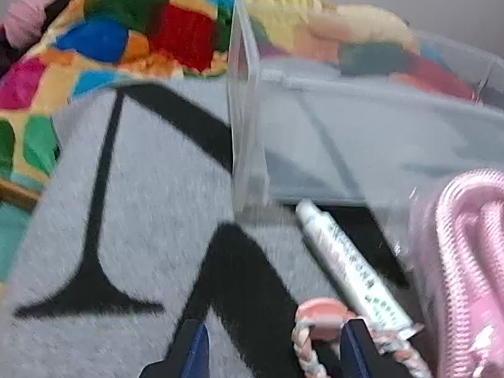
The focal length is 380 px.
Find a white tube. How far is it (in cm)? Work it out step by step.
Location: (353, 274)
Edge pixels: (337, 284), (366, 260)
Size in the image = sqrt((366 - 337)^2 + (284 - 260)^2) = 38 px
Physical size: about 1.7 cm
Depth = focal length * physical size / size in the image = 380 * 1.7 / 38 = 17.0 cm
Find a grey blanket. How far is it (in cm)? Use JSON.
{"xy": [133, 246], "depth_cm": 16.6}
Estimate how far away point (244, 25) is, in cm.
18.9
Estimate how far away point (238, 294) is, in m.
0.158
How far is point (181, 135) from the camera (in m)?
0.234
